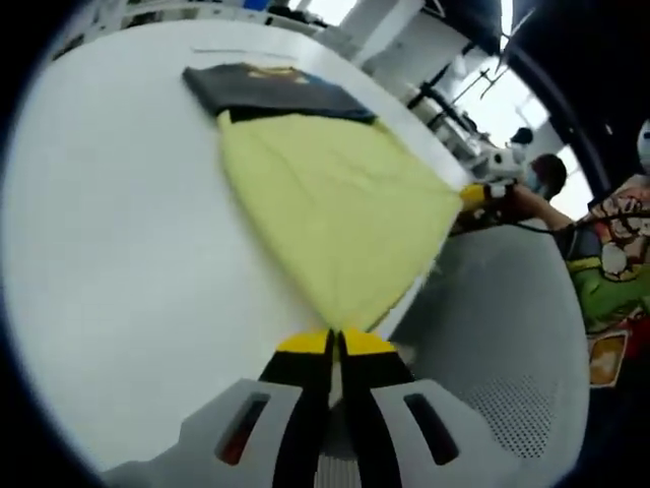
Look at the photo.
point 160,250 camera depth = 107 mm
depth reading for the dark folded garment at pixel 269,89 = 249 mm
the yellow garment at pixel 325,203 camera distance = 187 mm
